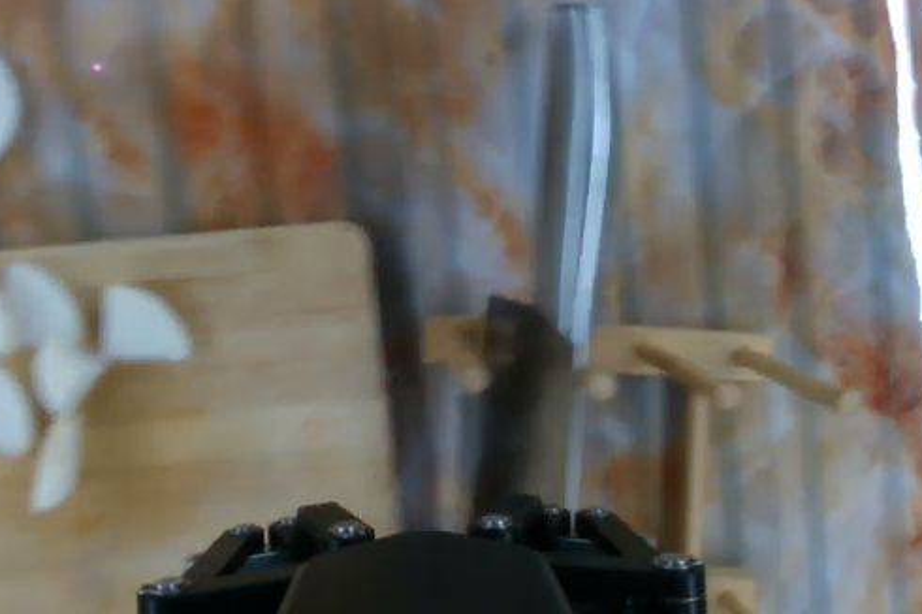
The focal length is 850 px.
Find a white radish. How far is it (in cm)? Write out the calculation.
Location: (143, 332)
Edges: (102, 323), (183, 323)
Span in the image = 183 − 102 = 81 px
Actual span ≈ 3.3 cm
Depth = focal length × actual span ÷ span in the image = 850 × 3.3 ÷ 81 = 34.6 cm
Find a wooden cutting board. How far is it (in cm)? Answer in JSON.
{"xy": [236, 436], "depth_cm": 37.5}
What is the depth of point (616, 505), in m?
0.403
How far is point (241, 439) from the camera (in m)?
0.375
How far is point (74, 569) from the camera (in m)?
0.376
